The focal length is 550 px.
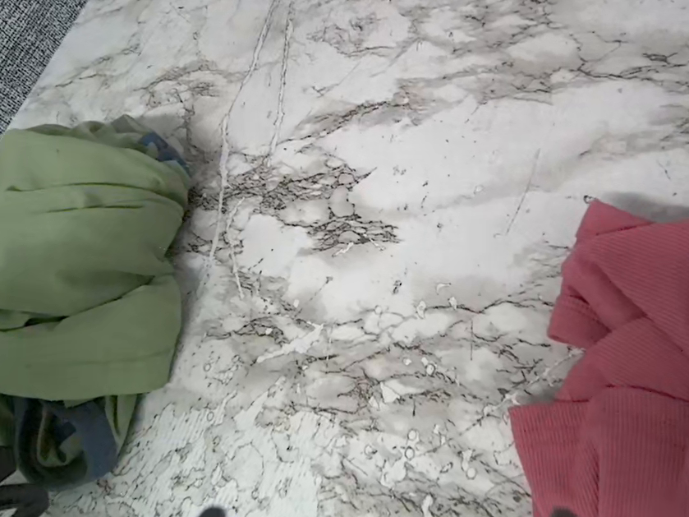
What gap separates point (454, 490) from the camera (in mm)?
262

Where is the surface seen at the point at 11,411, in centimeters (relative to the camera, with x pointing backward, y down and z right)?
(-42.6, 10.2, -23.7)

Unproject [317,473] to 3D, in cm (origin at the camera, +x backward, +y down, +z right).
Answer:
(-30.1, 10.6, -1.3)

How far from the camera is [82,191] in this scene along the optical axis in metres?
0.372

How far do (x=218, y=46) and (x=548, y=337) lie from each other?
40.6 centimetres

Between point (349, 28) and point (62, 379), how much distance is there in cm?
30.9

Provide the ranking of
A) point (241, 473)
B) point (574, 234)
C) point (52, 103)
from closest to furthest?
point (574, 234), point (241, 473), point (52, 103)

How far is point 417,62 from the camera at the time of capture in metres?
0.386

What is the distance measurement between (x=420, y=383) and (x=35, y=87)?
60.3cm

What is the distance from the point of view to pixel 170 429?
0.364 metres

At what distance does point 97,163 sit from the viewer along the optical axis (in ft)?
1.279

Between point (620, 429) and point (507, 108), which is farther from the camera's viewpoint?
point (507, 108)

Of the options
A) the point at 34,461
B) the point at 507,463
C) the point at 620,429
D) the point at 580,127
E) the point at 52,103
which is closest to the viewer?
the point at 620,429

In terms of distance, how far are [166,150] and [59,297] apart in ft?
0.495

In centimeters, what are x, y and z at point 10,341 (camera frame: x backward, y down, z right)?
(-34.1, 4.4, -19.2)

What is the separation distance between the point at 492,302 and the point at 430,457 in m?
0.080

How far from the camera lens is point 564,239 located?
0.282m

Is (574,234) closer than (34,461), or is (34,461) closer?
(574,234)

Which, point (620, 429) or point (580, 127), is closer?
point (620, 429)

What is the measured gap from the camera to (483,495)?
25.5 centimetres

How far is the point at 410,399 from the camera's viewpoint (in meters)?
0.291

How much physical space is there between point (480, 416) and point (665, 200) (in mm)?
137

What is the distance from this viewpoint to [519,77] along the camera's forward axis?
13.27 inches
